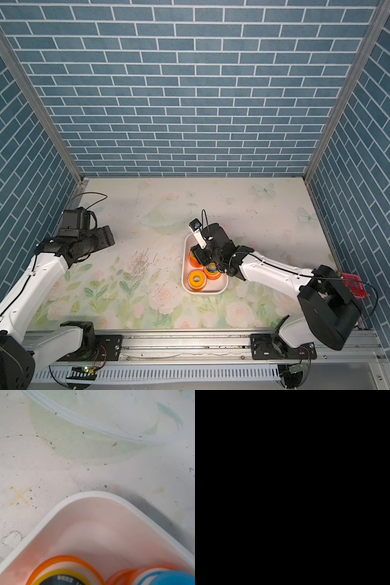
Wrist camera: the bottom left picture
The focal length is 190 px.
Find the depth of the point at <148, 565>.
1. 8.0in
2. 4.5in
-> 1.
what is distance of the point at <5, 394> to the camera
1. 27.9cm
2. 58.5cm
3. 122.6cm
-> 1.
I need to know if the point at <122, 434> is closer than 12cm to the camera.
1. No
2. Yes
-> 1.
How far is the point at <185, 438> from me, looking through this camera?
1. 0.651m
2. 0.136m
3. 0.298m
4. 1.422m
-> 3.
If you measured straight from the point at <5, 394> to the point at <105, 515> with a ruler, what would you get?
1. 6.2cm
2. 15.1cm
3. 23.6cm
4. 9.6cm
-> 3.
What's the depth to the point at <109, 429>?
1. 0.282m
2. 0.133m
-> 1.
